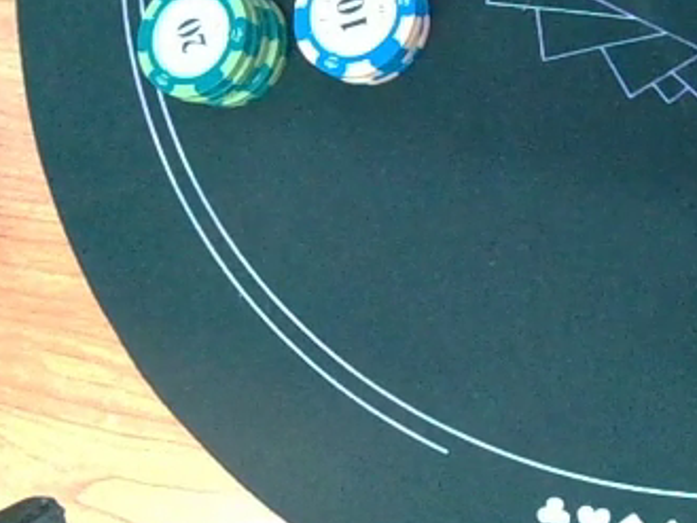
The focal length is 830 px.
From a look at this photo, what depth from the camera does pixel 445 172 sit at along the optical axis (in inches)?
9.96

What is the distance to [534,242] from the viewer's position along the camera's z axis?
240 mm

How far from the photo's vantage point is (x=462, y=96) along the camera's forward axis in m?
0.253

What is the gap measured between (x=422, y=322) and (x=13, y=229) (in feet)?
0.526

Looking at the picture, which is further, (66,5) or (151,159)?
(66,5)

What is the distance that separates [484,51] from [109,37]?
13.8cm

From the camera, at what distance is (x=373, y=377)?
0.841ft

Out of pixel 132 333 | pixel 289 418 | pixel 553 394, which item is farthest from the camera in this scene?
pixel 132 333

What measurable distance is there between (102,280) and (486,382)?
0.140 m

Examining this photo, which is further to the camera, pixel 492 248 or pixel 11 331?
pixel 11 331

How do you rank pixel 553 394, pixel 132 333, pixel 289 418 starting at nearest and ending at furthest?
pixel 553 394, pixel 289 418, pixel 132 333

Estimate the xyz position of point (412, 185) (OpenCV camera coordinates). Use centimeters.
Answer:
(2.0, -2.4, 25.7)

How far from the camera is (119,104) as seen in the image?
30.4cm

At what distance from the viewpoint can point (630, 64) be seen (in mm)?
233

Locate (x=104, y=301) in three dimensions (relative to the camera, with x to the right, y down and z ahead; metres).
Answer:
(-0.082, 0.014, 0.299)

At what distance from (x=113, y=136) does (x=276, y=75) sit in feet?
0.216

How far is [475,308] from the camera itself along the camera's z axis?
0.245m

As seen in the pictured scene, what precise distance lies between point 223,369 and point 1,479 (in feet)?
0.320

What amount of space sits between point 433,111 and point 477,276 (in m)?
0.053

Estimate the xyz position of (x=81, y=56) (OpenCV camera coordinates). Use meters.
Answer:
(-0.094, -0.073, 0.312)

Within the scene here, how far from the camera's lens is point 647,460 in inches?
8.72

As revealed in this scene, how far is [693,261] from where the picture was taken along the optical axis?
22.1 cm

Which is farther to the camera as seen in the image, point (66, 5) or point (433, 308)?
point (66, 5)
